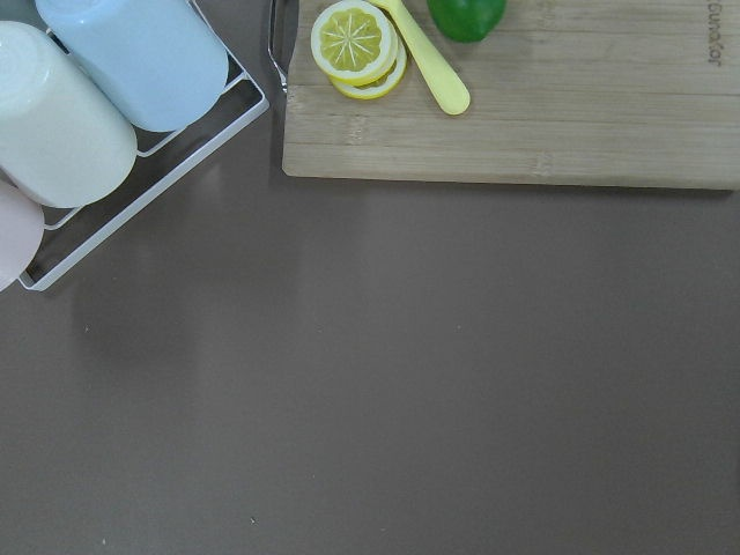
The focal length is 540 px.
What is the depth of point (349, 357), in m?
0.388
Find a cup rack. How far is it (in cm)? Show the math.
Position in the image: (165, 155)
Opposite edges: (23, 286), (246, 71)
Apparent size = √((246 - 23)² + (286 - 71)²) = 310 px
True size ≈ 23.4 cm
Distance = focal length · true size / apparent size = 540 · 23.4 / 310 = 40.8 cm
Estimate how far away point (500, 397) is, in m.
0.379
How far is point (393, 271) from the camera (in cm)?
39.3
